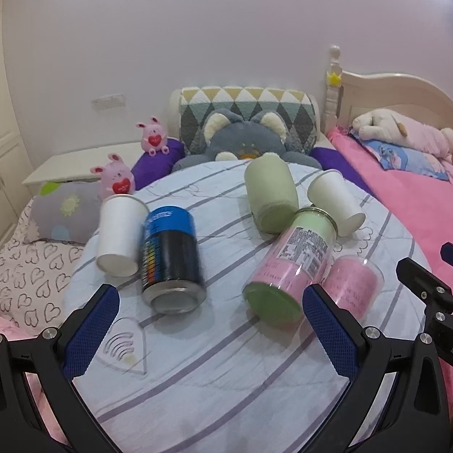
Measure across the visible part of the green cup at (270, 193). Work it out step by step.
Real size ≈ 7.2 cm
Edges: (247, 199), (296, 188)
Size in pixels = sqrt((296 - 247)^2 + (199 - 188)^2) = 50 px
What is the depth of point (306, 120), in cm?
91.1
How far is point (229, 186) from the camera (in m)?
0.401
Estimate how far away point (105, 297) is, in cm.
9.5
